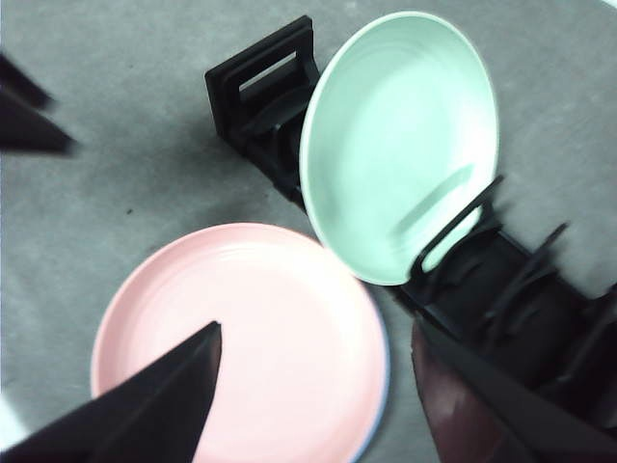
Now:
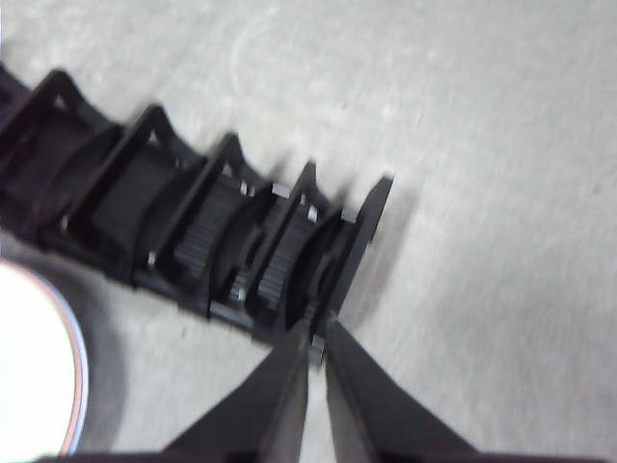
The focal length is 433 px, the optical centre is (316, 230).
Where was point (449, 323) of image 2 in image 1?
out of view
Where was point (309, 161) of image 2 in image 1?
out of view
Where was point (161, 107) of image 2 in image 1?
[502, 179]
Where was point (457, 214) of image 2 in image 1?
out of view
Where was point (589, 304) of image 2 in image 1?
out of view
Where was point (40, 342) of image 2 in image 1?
[335, 329]
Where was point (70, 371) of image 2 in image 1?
[365, 366]
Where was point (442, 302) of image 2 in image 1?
out of view
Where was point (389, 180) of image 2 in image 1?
out of view
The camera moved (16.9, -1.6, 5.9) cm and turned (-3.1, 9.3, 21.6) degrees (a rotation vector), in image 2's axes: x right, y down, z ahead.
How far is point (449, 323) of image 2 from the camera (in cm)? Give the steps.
Match in image 1: out of view, so can't triangulate
Estimated depth ≈ 31.2 cm
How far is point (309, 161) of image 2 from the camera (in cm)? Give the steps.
Match in image 1: out of view, so can't triangulate
Estimated depth ≈ 27.7 cm
